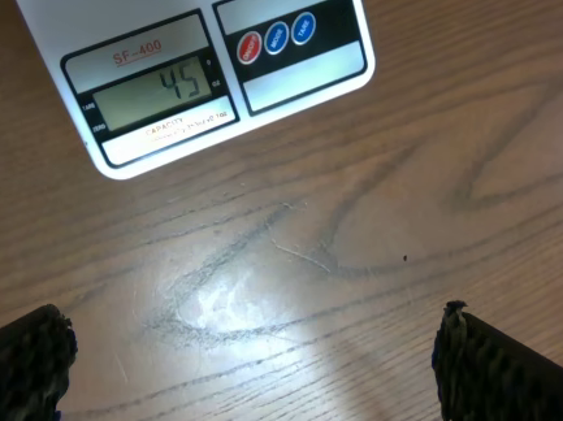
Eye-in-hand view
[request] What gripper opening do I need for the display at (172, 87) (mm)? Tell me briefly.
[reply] Roughly 19 mm.
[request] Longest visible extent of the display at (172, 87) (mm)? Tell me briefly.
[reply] 50 mm or so.
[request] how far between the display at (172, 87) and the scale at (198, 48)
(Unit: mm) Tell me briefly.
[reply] Estimated: 22 mm.
